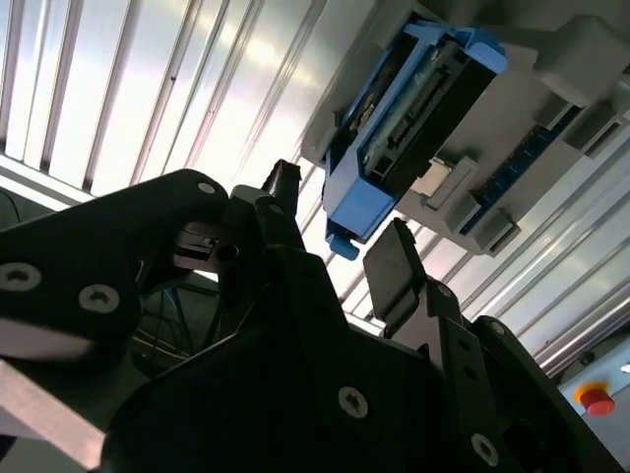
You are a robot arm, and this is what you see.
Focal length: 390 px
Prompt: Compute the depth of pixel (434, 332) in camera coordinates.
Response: 9.6cm

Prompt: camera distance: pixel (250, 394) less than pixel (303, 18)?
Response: yes

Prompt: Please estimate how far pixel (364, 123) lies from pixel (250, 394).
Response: 20.8cm

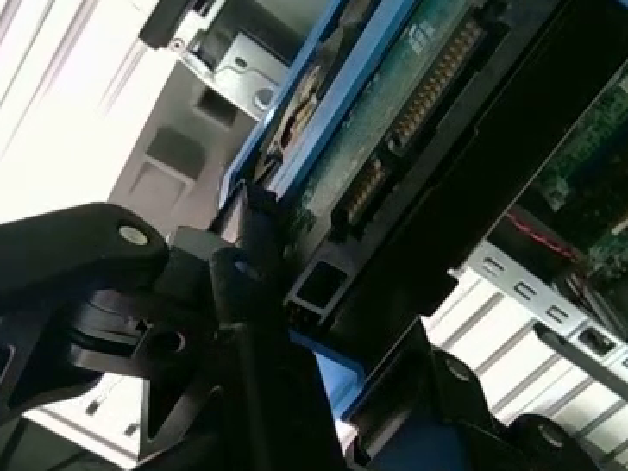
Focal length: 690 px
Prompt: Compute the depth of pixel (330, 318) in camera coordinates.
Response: 13.1cm

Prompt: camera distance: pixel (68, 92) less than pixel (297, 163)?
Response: no

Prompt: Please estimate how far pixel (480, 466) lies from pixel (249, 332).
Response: 3.7cm

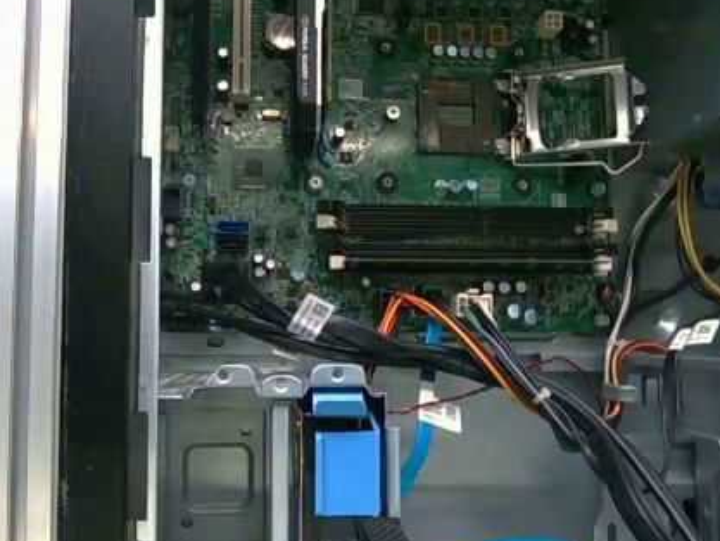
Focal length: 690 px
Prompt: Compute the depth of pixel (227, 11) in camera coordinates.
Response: 36.4cm

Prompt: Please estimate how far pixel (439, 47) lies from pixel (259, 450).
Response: 23.7cm

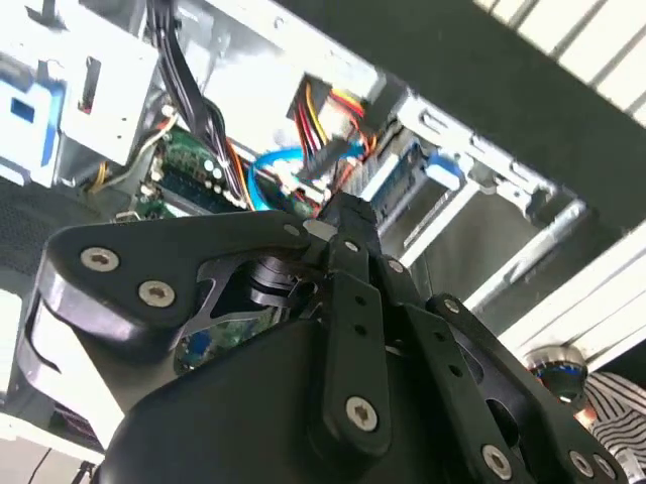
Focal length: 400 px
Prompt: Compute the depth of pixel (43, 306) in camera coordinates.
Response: 6.7cm

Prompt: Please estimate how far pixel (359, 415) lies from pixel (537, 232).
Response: 16.9cm

